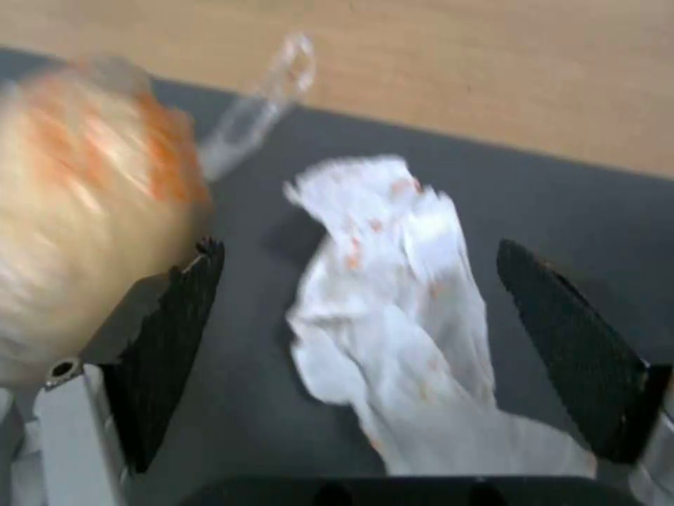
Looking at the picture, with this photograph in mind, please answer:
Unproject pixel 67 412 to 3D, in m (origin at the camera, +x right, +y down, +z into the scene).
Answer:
(-0.049, 0.021, 0.062)

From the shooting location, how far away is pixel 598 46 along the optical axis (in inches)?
11.08

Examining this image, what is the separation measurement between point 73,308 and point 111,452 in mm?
54

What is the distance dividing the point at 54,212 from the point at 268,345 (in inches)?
2.82

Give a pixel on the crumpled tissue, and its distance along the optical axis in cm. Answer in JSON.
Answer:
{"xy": [400, 315], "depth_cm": 11.4}

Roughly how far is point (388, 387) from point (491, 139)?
0.15m

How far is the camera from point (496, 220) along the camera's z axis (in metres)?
0.17

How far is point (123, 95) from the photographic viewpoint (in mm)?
116

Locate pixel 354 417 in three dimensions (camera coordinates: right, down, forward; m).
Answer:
(0.006, 0.042, 0.119)

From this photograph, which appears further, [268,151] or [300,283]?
[268,151]

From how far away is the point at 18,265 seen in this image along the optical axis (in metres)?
0.09

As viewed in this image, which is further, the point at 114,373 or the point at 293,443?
the point at 293,443

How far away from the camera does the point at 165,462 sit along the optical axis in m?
0.11

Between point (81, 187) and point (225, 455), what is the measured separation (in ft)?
0.24

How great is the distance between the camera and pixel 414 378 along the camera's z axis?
0.11 meters

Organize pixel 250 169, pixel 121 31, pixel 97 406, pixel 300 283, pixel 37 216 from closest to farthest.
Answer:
pixel 97 406 → pixel 37 216 → pixel 300 283 → pixel 250 169 → pixel 121 31

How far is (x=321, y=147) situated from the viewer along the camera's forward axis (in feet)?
0.60

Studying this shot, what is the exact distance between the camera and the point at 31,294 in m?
0.10
